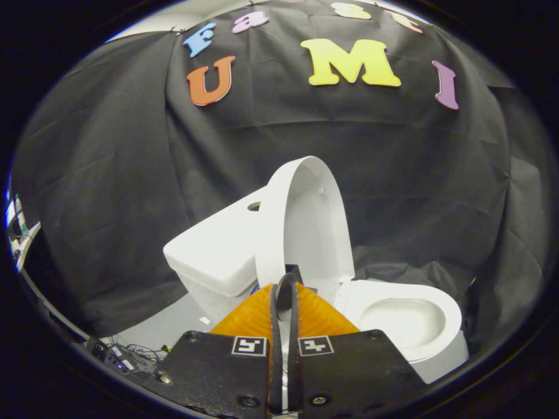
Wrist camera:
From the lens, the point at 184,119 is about 92.6 centimetres away.
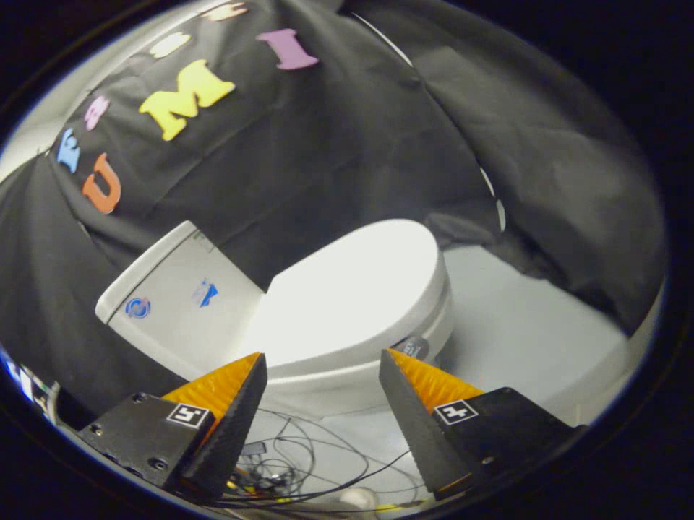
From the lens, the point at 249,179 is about 87.6 centimetres away.
